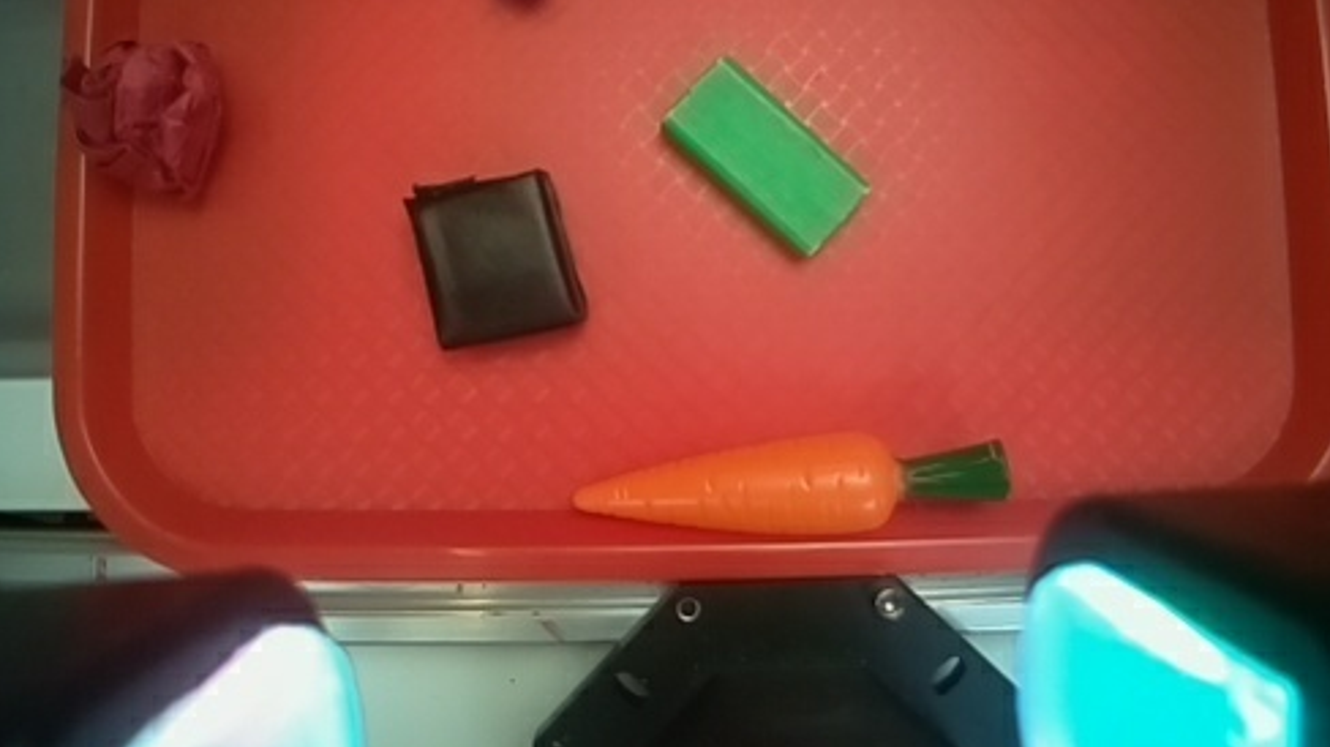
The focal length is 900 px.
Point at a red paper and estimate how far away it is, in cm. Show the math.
Position in the image: (151, 113)
Endpoints: (69, 119), (222, 119)
Apparent size = 222 - 69 = 153 px
Physical size ≈ 4.4 cm
Depth = focal length · physical size / apparent size = 900 · 4.4 / 153 = 25.9 cm
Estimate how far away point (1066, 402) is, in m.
0.28
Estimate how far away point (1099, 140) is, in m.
0.28
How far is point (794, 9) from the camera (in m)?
0.29
